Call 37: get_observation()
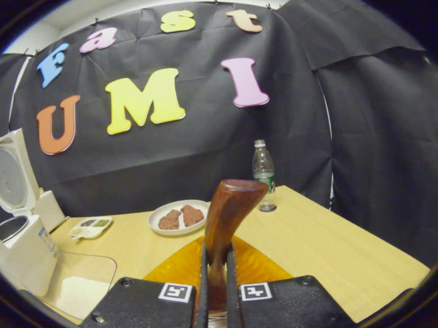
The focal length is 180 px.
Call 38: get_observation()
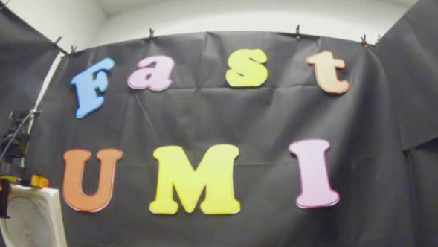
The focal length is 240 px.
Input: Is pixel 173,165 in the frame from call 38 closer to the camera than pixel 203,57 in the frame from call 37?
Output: no
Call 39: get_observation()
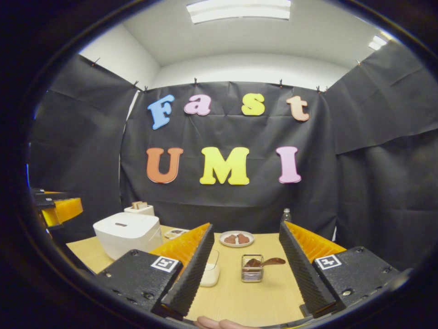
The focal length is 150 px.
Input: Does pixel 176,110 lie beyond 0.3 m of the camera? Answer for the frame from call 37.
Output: yes
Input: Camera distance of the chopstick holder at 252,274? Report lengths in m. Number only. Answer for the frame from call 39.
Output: 0.314
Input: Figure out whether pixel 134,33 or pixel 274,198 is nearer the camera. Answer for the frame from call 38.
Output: pixel 274,198
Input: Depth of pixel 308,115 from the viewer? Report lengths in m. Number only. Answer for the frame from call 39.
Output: 0.991
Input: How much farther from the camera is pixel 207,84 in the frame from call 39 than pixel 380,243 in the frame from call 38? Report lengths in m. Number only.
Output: 0.555
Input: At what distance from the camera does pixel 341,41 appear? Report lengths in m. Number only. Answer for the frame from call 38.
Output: 1.161
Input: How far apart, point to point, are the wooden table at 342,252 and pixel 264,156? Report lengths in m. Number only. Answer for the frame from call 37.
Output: 0.345
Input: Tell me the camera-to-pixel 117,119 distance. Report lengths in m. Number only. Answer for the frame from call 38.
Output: 1.039
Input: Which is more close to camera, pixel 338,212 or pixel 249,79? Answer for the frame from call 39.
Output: pixel 338,212
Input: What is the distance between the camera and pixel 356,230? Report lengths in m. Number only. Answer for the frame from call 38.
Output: 0.694
